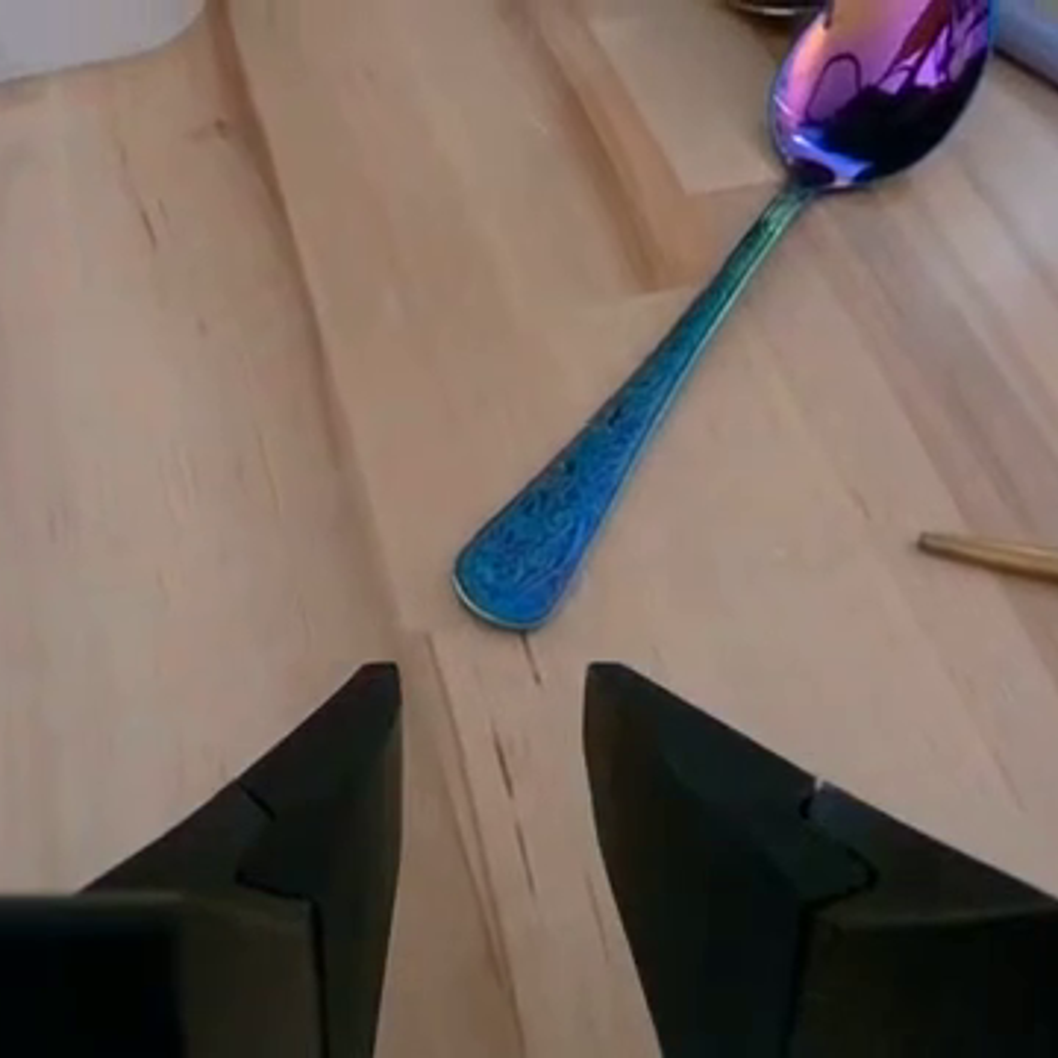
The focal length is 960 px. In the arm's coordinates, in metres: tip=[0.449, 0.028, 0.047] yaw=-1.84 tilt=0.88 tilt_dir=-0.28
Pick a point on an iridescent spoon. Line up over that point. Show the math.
Iridescent spoon: pixel (883, 63)
Going straight down, the gripper lands at: (477, 817)
Gap right in the image: about 0.095 m
Gap up in the image: about 0.165 m
Image right, in the arm's axes = (cos(yaw), sin(yaw)) = (cos(-1.84), sin(-1.84)) = (-0.266, -0.964)
Image up, in the arm's axes = (-sin(yaw), cos(yaw)) = (0.964, -0.266)
Move = gap right * image right + gap up * image up = 0.095 * (-0.266, -0.964) + 0.165 * (0.964, -0.266) = (0.134, -0.135) m
New position = tip + move = (0.449, 0.028) + (0.134, -0.135) = (0.583, -0.107) m
Length of the move = sqrt(0.134^2 + (-0.135)^2) = 0.190 m
Lined up already (within 0.02 m)? 0.190 >= 0.02, so no
